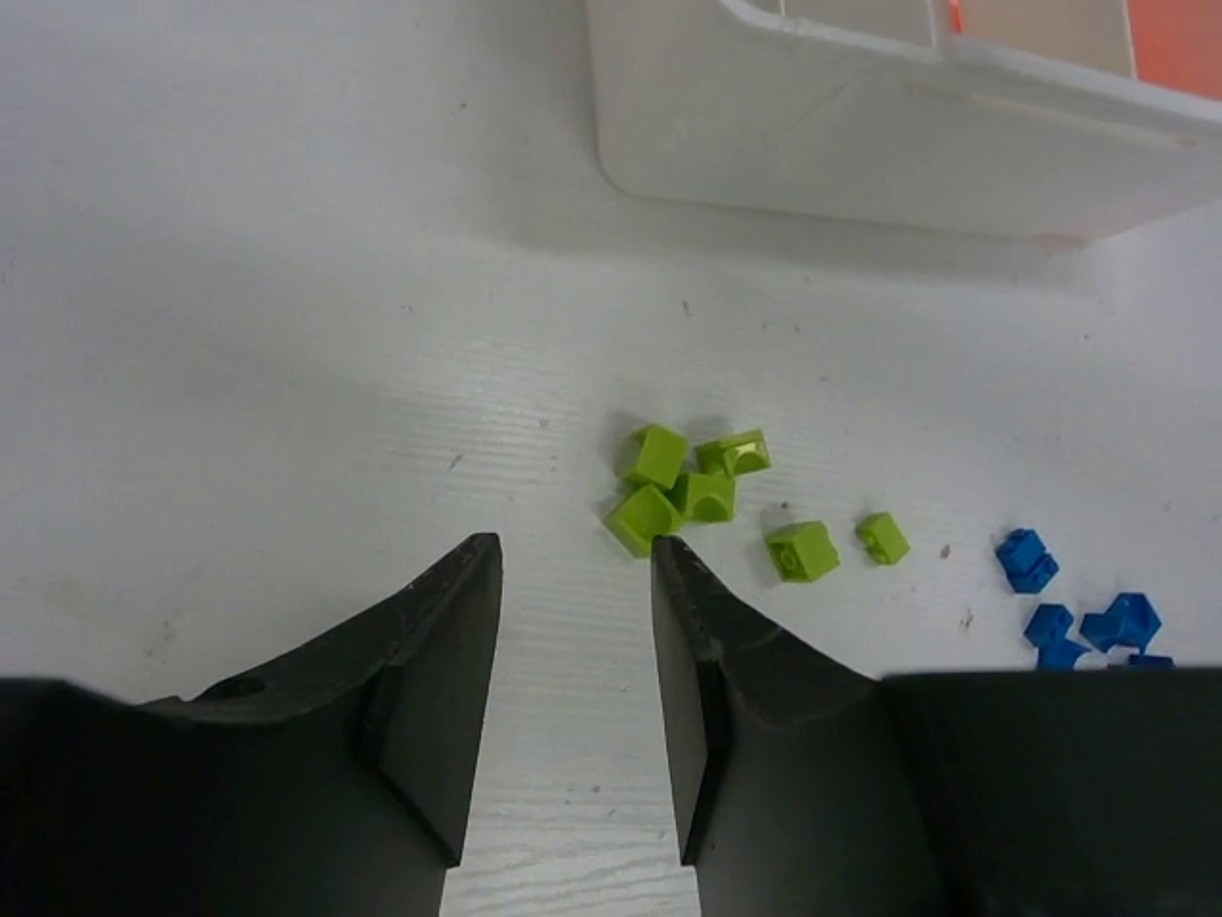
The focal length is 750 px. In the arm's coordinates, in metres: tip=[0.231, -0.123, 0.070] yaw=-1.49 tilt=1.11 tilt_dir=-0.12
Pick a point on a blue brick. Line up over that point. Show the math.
Blue brick: at (1051, 625)
Going straight down, the gripper lands at: (508, 568)
Error right in the picture ≈ 0.206 m
Error up in the picture ≈ -0.021 m
Picture right, in the arm's axes = (cos(yaw), sin(yaw)) = (cos(-1.49), sin(-1.49)) = (0.081, -0.997)
Picture up, in the arm's axes = (-sin(yaw), cos(yaw)) = (0.997, 0.081)
Move = error right * picture right + error up * picture up = 0.206 * (0.081, -0.997) + (-0.021) * (0.997, 0.081) = (-0.004, -0.207) m
Goal = tip + move = (0.231, -0.123) + (-0.004, -0.207) = (0.227, -0.330) m
Distance to move = sqrt((-0.004)^2 + (-0.207)^2) = 0.207 m
Lined up to begin with (within 0.02 m)? 0.207 >= 0.02, so no
